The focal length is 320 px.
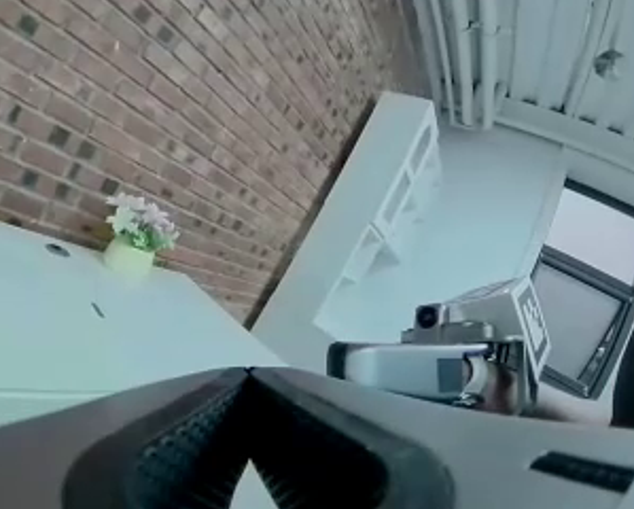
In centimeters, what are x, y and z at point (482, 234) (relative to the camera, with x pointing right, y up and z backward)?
(125.6, 12.8, -236.6)

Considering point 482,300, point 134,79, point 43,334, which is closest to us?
point 482,300

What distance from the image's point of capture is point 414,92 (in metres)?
2.032

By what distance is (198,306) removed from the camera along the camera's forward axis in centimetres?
82.7

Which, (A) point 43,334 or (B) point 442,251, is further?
(B) point 442,251

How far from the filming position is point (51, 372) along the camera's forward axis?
0.980ft

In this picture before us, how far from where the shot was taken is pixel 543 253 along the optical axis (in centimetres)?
249.0

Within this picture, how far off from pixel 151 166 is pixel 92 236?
254mm

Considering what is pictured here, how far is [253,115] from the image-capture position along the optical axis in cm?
98.8

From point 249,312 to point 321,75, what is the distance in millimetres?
1144

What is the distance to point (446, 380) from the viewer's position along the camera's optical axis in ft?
0.567

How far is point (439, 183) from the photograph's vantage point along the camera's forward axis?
220.2 cm

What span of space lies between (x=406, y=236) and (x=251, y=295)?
106.4 centimetres

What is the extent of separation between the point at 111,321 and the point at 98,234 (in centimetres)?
37.0

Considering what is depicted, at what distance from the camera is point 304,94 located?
114.6cm

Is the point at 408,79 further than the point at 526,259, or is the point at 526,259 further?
the point at 526,259

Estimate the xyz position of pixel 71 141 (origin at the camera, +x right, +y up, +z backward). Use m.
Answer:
(-0.556, 0.251, -0.561)

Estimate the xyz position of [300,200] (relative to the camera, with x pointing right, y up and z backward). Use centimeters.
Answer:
(-7.5, 24.8, -145.8)

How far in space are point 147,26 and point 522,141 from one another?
9.335 feet

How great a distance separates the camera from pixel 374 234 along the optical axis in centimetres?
151.2

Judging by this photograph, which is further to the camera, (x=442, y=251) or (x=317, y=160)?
(x=442, y=251)

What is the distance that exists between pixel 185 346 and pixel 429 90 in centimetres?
247.2

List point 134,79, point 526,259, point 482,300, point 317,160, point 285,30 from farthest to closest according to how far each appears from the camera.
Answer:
point 526,259
point 317,160
point 285,30
point 134,79
point 482,300
